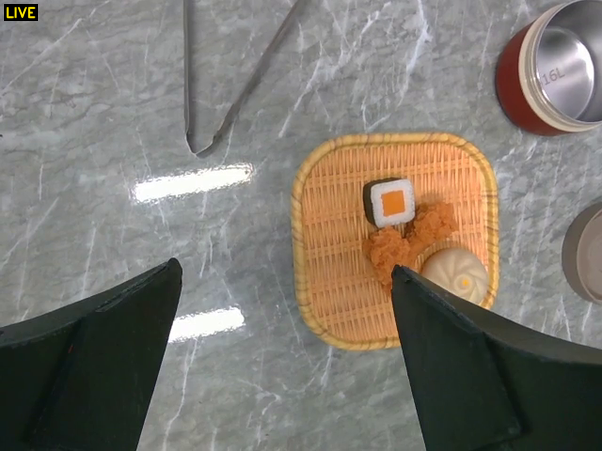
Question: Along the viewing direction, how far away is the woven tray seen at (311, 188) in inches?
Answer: Approximately 13.0 in.

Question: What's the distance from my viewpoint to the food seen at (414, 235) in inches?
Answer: Somewhere near 13.3 in.

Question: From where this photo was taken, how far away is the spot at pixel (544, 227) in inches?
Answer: Roughly 15.3 in from the viewpoint.

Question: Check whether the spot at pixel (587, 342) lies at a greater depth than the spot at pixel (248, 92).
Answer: yes

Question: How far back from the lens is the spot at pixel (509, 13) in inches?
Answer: About 14.5 in from the camera.

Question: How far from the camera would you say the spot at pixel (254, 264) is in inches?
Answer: 13.7 in.

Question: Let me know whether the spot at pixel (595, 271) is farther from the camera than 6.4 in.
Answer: yes

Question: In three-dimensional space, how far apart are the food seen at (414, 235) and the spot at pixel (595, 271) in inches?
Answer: Around 8.8 in, point to point.

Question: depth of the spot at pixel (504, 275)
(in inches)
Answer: I'd estimate 15.2 in.

